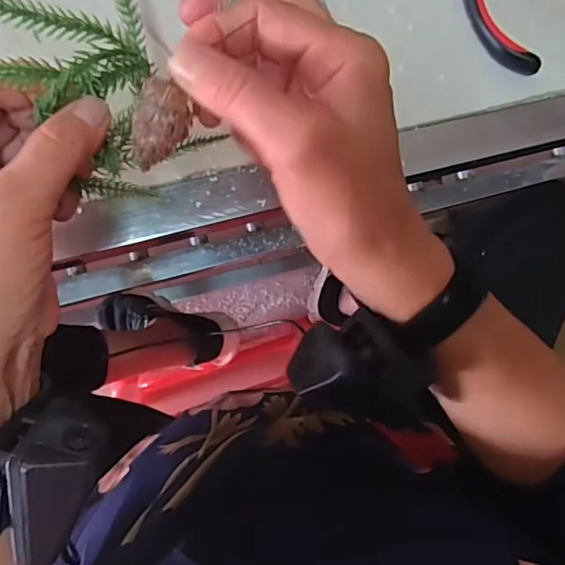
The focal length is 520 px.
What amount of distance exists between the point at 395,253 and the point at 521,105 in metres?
0.207

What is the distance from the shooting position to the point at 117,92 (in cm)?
22.3

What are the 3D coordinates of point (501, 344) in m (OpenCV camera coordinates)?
(0.103, 0.029, 0.243)

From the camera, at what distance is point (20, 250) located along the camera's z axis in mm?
192

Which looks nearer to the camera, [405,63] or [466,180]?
[405,63]

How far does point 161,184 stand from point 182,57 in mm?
128

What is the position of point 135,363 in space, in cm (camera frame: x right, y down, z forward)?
(-19.6, 10.8, 70.8)

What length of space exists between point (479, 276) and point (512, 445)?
299 mm

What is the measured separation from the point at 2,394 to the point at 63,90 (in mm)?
121

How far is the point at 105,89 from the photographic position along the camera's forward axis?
0.219 metres

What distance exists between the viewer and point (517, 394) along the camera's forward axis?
252mm

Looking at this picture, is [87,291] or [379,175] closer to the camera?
[379,175]

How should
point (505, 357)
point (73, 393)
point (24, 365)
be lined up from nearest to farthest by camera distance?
point (24, 365), point (505, 357), point (73, 393)

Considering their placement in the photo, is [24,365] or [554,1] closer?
[24,365]

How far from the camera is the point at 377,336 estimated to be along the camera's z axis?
8.70 inches

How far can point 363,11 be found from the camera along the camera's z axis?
0.330m

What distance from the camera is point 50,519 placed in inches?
7.78

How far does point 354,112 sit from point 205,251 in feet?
1.182

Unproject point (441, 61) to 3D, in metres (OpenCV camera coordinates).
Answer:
(0.102, -0.142, 0.333)

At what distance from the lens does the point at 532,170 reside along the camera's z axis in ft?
1.874

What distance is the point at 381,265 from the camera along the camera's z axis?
0.671ft

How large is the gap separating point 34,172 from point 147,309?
2.207 feet

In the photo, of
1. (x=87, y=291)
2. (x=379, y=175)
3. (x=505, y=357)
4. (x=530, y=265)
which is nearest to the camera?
(x=379, y=175)
